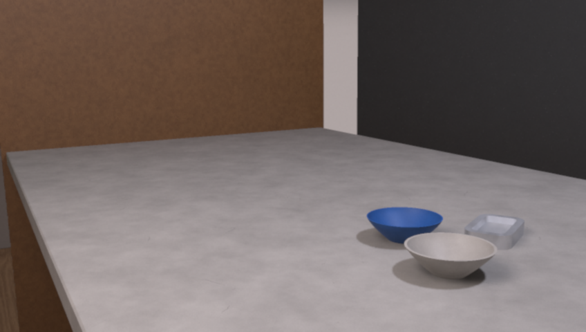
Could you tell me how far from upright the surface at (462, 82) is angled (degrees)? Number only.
0
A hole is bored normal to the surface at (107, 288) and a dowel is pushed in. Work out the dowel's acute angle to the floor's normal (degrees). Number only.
0
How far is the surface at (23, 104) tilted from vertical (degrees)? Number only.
0
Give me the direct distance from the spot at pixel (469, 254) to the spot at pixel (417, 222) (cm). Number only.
12
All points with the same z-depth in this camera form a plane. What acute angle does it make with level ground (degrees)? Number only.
79
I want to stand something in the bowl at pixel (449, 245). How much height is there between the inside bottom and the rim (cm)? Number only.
2
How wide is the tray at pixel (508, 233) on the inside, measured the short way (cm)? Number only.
4
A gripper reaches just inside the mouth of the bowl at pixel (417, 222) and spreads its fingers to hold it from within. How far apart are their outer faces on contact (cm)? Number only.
8
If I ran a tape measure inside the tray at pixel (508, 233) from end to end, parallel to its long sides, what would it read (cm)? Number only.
7
